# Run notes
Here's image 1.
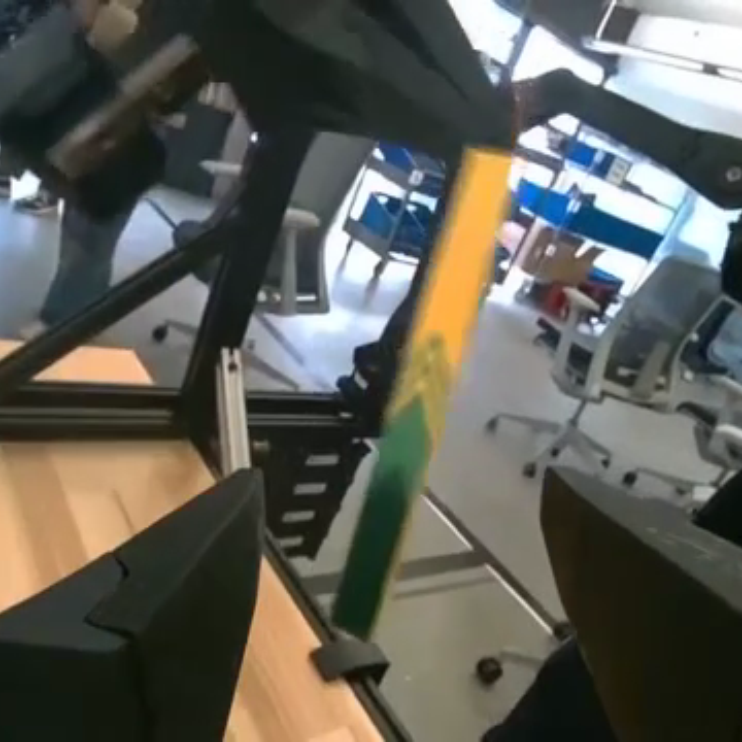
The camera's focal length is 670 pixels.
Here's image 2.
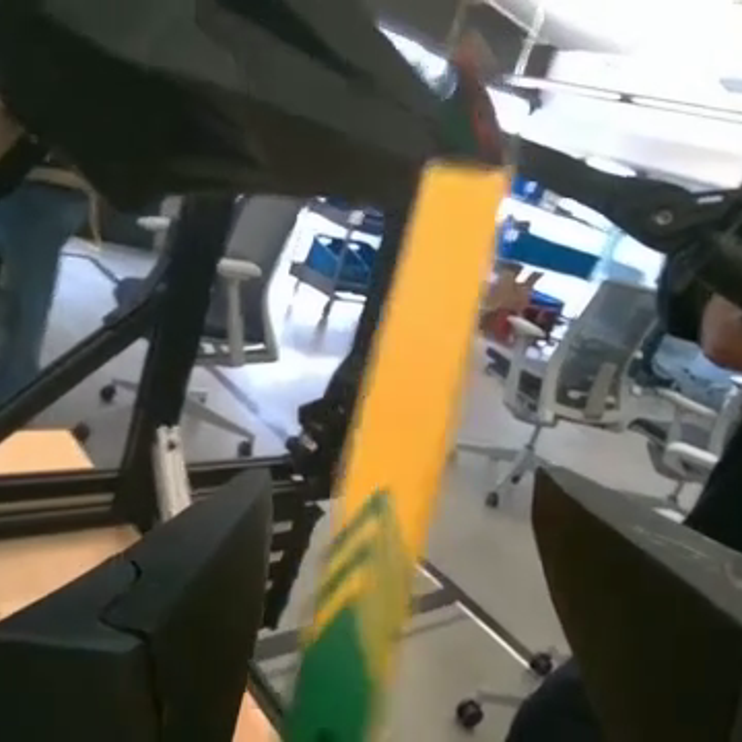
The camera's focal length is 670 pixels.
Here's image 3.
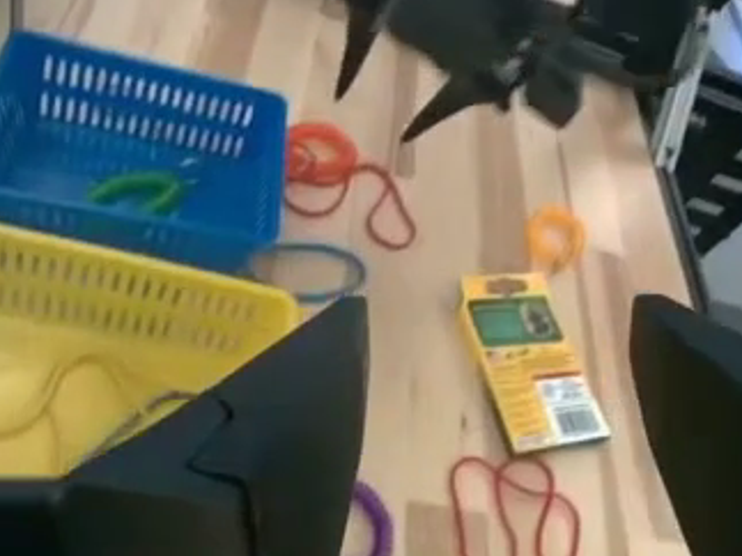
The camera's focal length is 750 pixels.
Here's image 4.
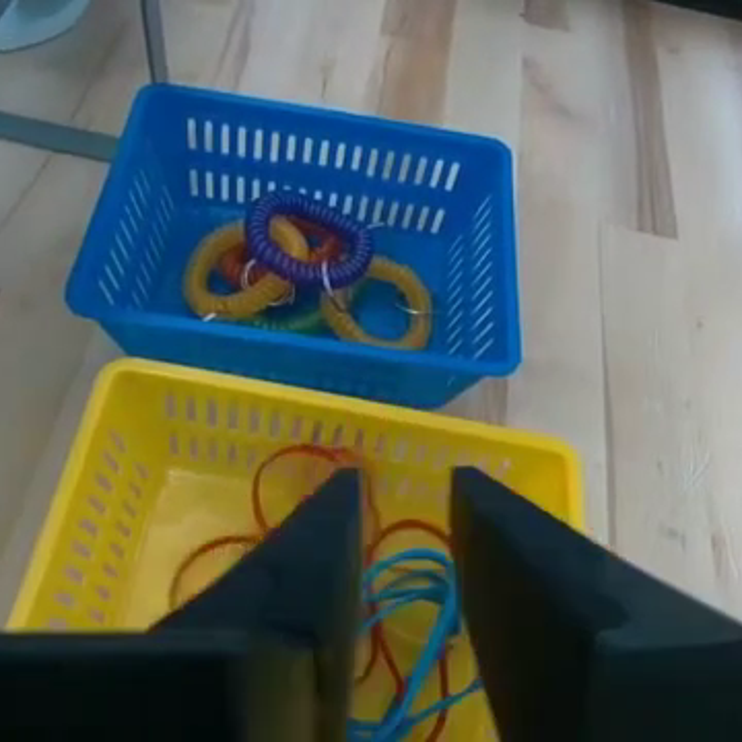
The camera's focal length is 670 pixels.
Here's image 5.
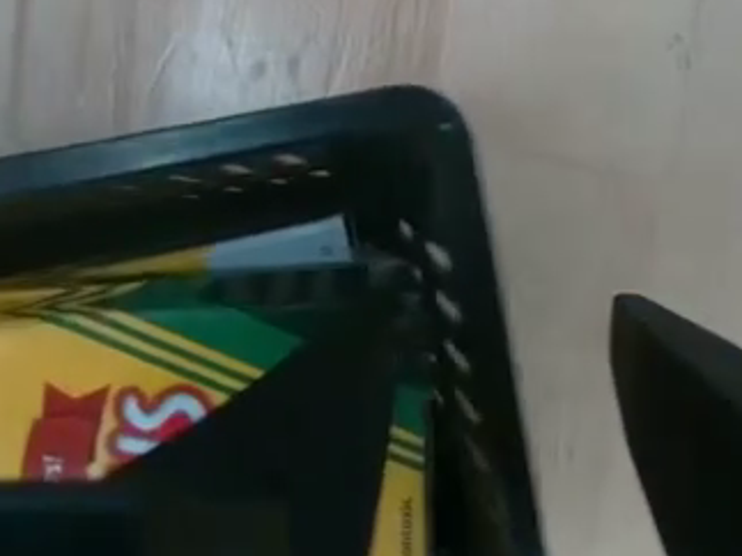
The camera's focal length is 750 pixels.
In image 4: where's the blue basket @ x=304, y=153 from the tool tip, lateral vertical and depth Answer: Left 0.031 m; up 0.048 m; forward 0.205 m.
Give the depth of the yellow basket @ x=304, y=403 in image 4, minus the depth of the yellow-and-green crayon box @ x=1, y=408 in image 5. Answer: 0.109 m.
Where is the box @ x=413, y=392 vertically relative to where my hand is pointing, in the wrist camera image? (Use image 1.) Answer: Up 0.006 m.
